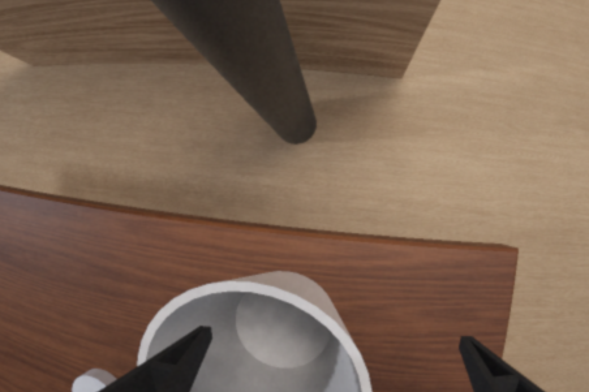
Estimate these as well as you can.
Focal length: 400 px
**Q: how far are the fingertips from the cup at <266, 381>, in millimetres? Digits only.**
89

